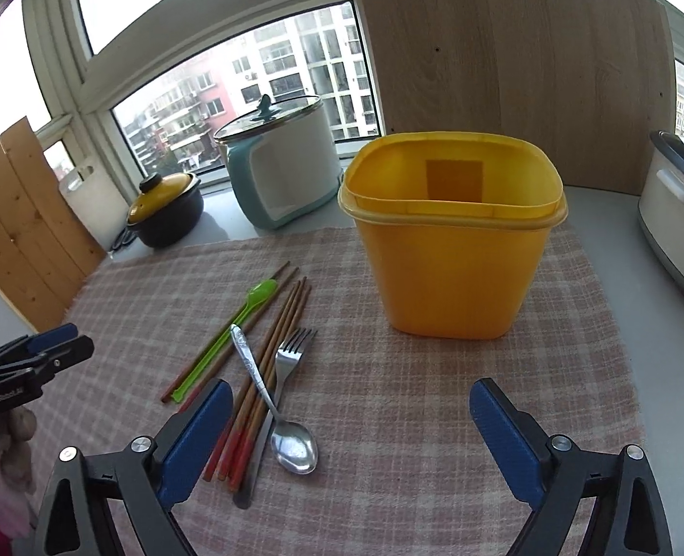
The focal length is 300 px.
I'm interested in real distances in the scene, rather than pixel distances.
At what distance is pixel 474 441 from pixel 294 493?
0.140 meters

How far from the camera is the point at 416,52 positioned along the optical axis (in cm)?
31.5

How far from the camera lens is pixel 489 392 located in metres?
0.090

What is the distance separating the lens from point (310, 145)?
0.373 m

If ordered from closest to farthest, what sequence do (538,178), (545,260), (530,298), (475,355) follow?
1. (538,178)
2. (475,355)
3. (530,298)
4. (545,260)

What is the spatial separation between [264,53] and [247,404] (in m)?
0.575

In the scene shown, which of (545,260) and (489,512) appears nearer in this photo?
(489,512)

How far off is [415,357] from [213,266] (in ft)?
0.986

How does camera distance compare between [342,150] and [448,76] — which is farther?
[342,150]

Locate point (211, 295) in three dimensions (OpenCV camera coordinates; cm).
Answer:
(-16.5, 2.0, 35.4)

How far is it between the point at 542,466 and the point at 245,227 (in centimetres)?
46.9

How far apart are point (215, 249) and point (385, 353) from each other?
309 mm

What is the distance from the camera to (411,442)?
190 mm

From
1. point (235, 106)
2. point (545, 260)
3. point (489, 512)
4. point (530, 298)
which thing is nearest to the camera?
point (489, 512)

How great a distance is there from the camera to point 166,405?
254 millimetres

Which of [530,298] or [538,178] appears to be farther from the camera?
[530,298]

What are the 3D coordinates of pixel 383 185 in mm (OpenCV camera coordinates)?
(33, -75, 234)

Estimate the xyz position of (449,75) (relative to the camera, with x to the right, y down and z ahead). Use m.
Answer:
(0.144, -0.284, 0.325)

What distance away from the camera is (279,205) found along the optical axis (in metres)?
0.390

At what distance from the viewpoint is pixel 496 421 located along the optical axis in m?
0.080

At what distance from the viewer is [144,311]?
0.370 metres

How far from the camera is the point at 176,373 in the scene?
281 mm

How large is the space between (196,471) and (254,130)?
359 mm
